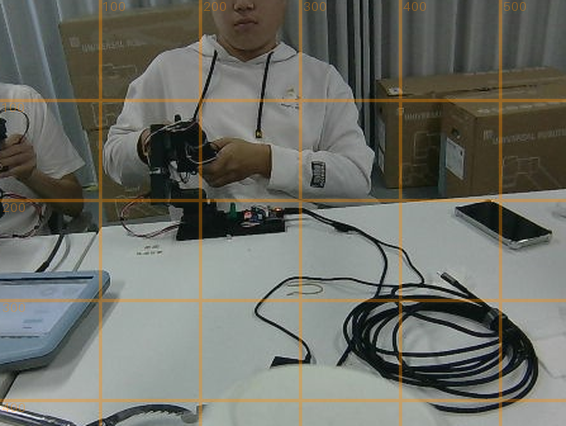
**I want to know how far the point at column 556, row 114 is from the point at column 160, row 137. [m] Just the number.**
2.01

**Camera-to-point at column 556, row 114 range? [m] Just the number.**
2.52

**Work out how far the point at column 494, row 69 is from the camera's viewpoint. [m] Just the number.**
3.28

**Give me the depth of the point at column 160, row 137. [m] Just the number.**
1.06

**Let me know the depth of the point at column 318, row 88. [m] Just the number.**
1.40

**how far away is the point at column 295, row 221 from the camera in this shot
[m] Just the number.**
1.09

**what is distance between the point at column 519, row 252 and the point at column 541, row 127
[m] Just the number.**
1.80

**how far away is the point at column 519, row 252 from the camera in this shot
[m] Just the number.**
0.93

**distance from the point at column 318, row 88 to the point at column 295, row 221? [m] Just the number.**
0.44

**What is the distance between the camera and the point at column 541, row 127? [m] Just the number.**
2.53

